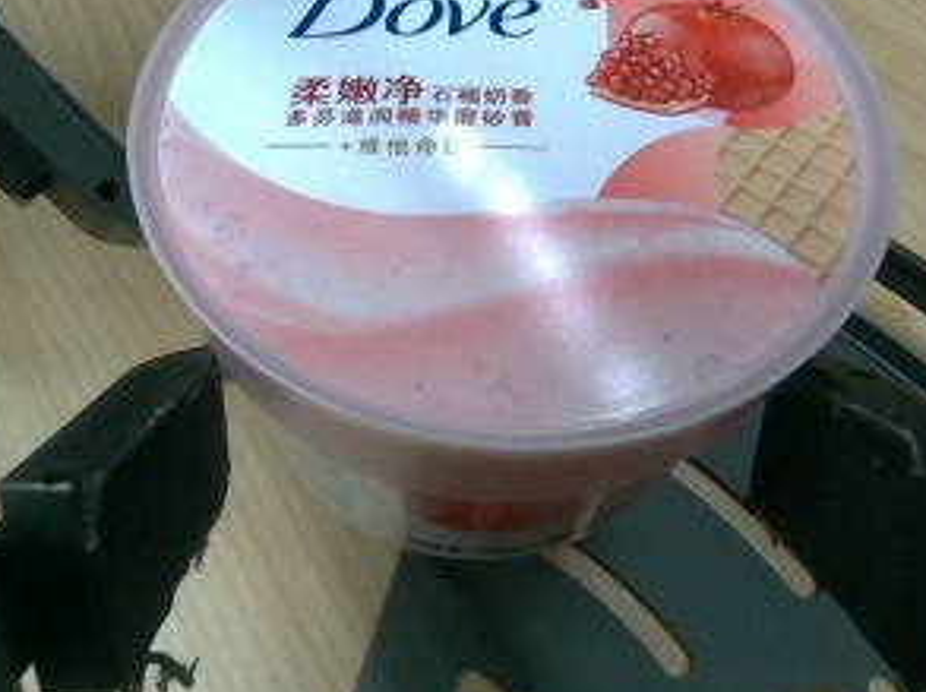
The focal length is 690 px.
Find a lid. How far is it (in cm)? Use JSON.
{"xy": [513, 191], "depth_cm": 7.1}
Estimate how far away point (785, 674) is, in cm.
16.5
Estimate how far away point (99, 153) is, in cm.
9.8
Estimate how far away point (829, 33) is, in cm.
7.9
